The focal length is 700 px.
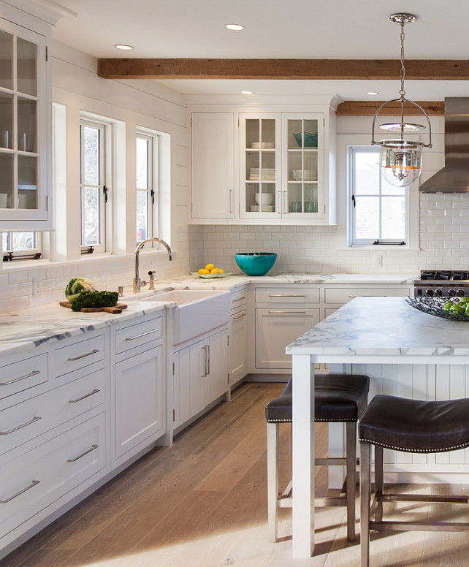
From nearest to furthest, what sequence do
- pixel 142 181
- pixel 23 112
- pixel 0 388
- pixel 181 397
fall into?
pixel 0 388 → pixel 23 112 → pixel 181 397 → pixel 142 181

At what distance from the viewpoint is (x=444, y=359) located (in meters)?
2.69

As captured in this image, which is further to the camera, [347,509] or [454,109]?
[454,109]

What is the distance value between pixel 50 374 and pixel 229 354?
8.66 ft

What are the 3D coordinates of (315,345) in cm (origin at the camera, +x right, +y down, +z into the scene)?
(32, 25, 277)

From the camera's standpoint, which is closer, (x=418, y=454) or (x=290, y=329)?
(x=418, y=454)

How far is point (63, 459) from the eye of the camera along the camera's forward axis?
319 centimetres

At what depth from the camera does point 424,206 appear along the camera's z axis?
672 cm

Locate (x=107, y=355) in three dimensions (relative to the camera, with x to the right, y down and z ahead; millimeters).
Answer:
(-655, 372, 3598)

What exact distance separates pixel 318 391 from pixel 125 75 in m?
2.80

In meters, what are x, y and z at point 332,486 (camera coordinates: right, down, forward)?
(0.51, 1.05, 3.62)

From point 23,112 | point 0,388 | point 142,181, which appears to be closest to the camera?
point 0,388

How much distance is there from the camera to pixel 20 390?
9.25 feet

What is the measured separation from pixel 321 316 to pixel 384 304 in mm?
2057

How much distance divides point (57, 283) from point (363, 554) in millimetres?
2540

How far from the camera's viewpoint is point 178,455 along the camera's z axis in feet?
13.9

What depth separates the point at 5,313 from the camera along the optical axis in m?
3.83

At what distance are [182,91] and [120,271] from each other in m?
1.91

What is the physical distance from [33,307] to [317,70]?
98.2 inches

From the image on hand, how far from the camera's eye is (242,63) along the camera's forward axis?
4859 mm

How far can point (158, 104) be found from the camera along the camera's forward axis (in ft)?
19.0

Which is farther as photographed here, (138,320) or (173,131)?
(173,131)

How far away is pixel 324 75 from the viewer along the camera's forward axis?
15.8 ft
